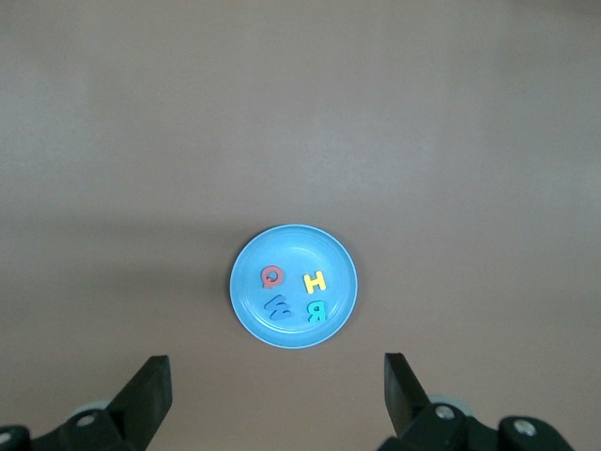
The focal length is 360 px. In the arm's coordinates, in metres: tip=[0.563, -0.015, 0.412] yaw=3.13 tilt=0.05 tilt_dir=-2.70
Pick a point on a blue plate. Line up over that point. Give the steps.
Blue plate: at (286, 246)
Spot straight below the gripper: (281, 240)
Error right in the image ≈ 0.008 m
Error up in the image ≈ -0.009 m
Image right, in the arm's axes = (cos(yaw), sin(yaw)) = (cos(3.13), sin(3.13)) = (-1.000, 0.012)
Image up, in the arm's axes = (-sin(yaw), cos(yaw)) = (-0.012, -1.000)
Move = error right × image right + error up × image up = 0.008 × (-1.000, 0.012) + (-0.009) × (-0.012, -1.000) = (-0.008, 0.009) m
New position = tip + move = (0.563, -0.015) + (-0.008, 0.009) = (0.555, -0.006) m
Distance to move = √((-0.008)² + 0.009²) = 0.012 m
Lined up to begin with (within 0.02 m)? 0.012 < 0.02, so yes
